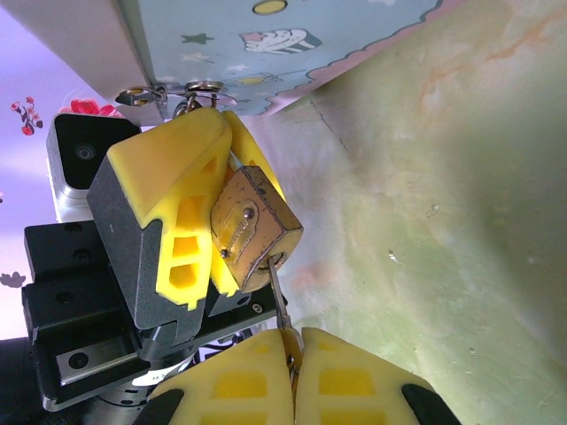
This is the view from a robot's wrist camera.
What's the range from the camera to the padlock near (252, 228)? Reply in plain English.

The range from the camera to the padlock near (252, 228) is 9.5 cm.

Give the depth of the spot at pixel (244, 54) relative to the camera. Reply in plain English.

The spot at pixel (244, 54) appears at a camera distance of 9.0 cm.

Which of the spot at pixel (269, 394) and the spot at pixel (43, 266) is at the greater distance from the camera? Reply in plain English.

Measured from the camera, the farther of the spot at pixel (269, 394) and the spot at pixel (43, 266) is the spot at pixel (43, 266).

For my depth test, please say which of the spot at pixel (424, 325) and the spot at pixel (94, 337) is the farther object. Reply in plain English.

In this photo, of the spot at pixel (424, 325) and the spot at pixel (94, 337), the more distant one is the spot at pixel (94, 337).

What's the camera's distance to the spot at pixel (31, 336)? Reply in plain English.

The camera sees the spot at pixel (31, 336) at a depth of 11.9 cm.

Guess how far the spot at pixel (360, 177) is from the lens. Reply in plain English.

The z-distance from the camera to the spot at pixel (360, 177) is 11.9 cm.

